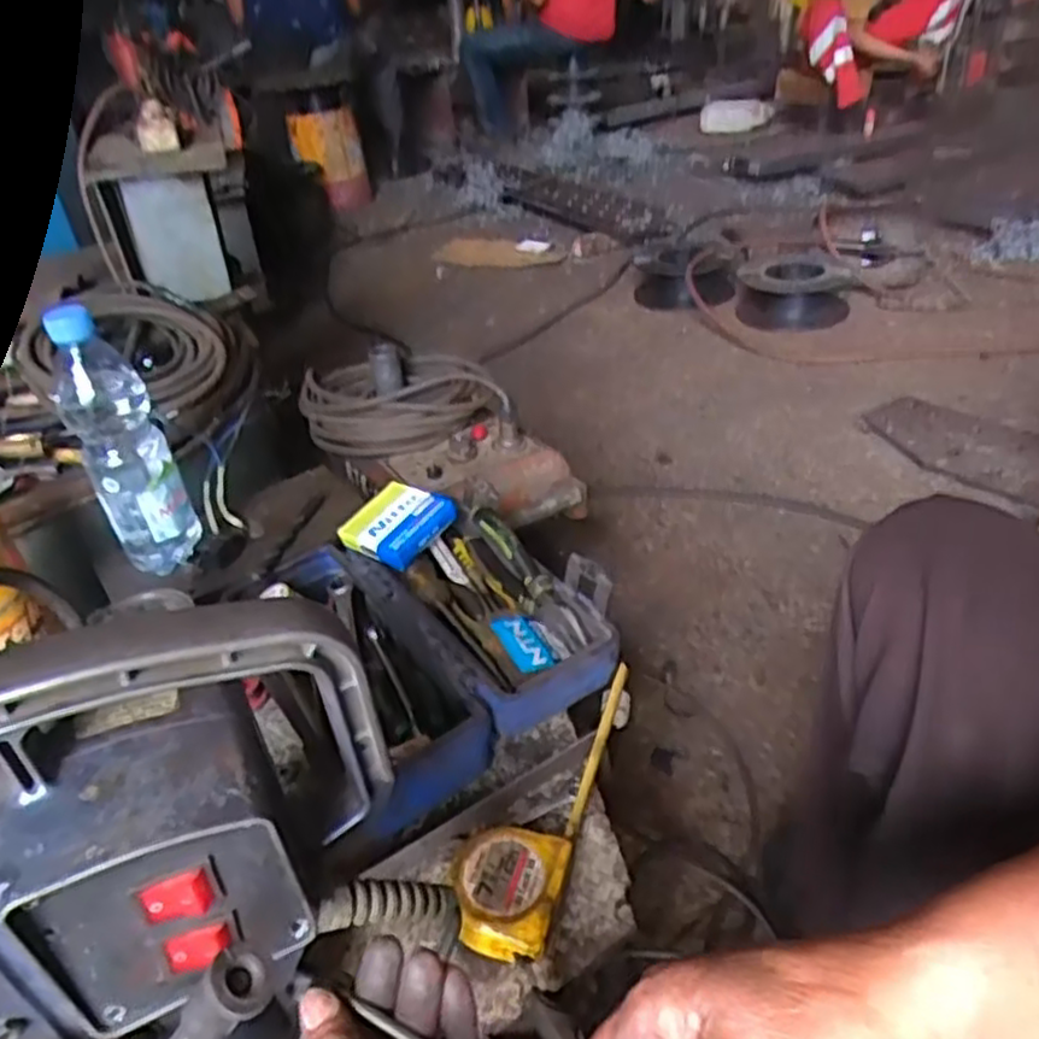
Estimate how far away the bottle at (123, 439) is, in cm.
70.1
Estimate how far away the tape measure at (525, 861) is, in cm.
59.1
